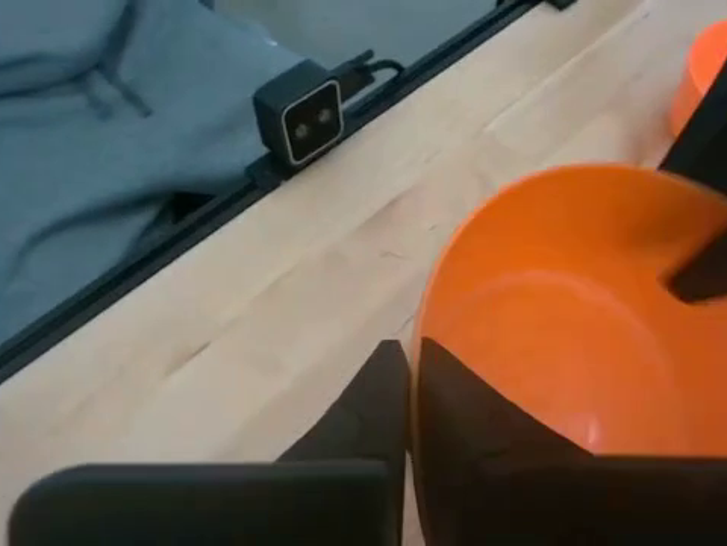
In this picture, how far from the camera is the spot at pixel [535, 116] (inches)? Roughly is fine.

approximately 13 in

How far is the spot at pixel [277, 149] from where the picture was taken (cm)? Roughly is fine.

approximately 29 cm

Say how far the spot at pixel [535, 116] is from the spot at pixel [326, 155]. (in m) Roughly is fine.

approximately 0.15 m

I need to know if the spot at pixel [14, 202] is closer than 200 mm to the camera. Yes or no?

no

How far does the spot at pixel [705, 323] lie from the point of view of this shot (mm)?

approximately 138 mm

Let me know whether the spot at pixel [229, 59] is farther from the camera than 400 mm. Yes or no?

yes

